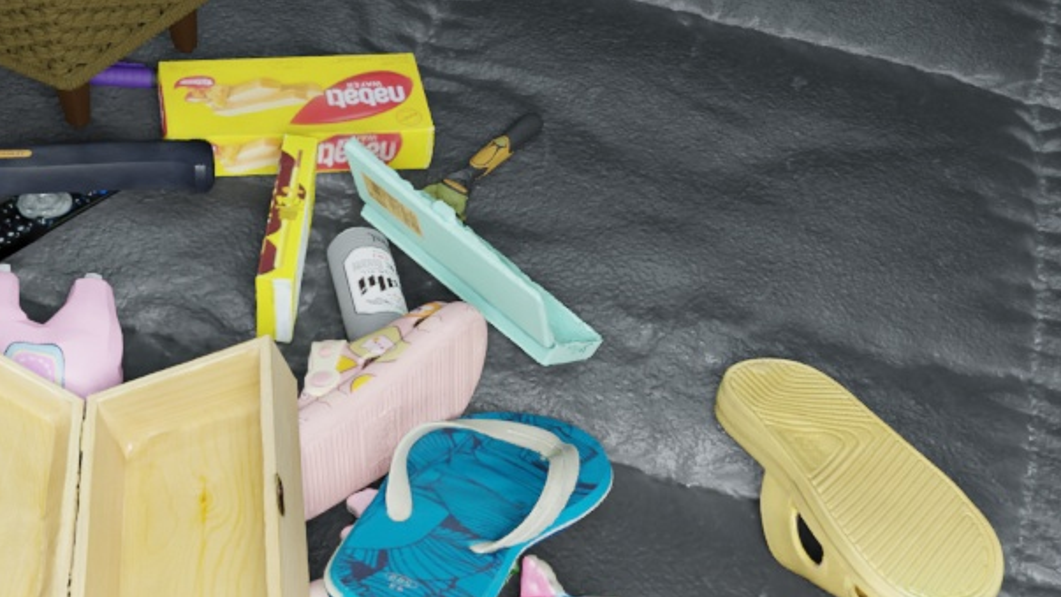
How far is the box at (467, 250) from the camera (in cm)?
109.2
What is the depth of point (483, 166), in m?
1.22
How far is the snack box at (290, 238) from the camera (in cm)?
112.3
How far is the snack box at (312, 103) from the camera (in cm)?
122.2
